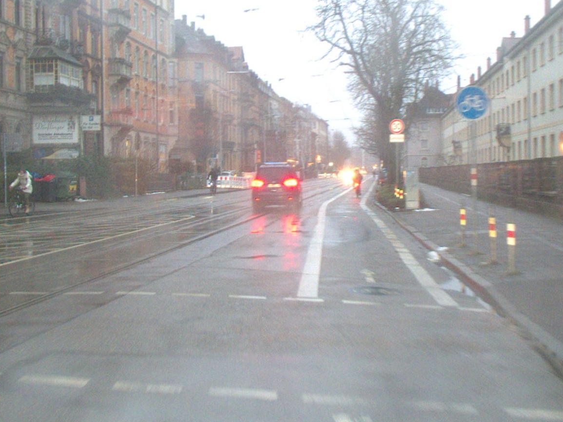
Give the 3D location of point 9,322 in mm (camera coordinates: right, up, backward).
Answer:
(-2882, -1120, -8424)

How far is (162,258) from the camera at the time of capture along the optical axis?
46.0 ft

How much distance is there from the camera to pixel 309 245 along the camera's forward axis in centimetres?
1597

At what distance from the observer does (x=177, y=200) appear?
6873cm

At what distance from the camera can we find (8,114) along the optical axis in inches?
1779

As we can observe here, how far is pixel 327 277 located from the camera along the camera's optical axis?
1162 centimetres

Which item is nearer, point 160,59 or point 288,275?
point 288,275

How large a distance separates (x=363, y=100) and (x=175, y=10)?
50142 mm

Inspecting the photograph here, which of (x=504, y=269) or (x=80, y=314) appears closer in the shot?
(x=80, y=314)

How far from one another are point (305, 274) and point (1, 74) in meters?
38.0

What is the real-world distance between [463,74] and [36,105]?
3844 centimetres

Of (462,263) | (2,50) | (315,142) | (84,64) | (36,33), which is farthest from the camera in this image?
(84,64)

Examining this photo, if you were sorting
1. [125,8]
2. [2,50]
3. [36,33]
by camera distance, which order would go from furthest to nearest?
1. [125,8]
2. [36,33]
3. [2,50]

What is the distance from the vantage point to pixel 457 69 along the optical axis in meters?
14.1

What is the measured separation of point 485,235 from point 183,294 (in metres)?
6.51

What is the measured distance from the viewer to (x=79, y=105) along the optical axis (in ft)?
167

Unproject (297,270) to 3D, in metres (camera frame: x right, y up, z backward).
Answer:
(0.25, -0.88, -12.37)

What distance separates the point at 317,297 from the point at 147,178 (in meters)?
42.1

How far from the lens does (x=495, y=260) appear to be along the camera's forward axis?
41.9 ft

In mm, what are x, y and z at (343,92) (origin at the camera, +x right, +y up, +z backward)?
(2663, 4832, -33473)

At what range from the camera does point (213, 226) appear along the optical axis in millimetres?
69084

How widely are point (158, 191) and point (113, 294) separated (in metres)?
43.9

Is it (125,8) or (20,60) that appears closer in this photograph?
(20,60)
